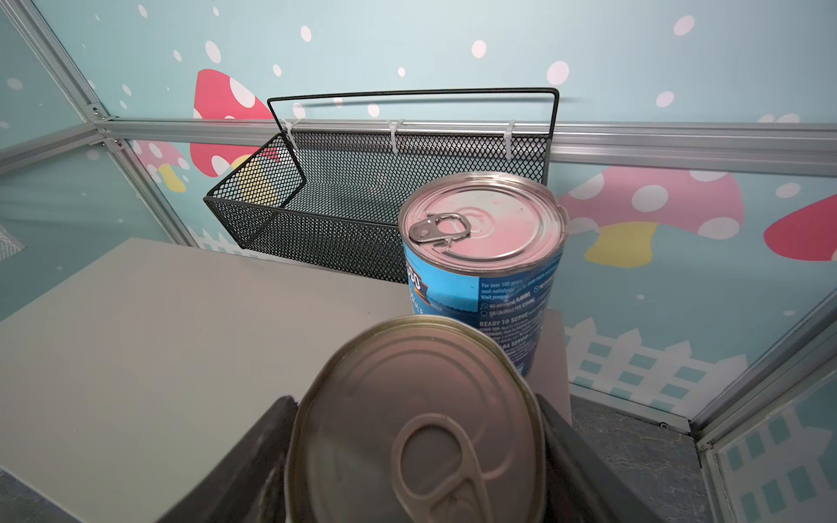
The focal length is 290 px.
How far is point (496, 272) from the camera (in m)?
0.123
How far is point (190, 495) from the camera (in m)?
0.063
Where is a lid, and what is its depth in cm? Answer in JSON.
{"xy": [416, 442], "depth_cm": 7.9}
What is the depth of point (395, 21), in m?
0.330
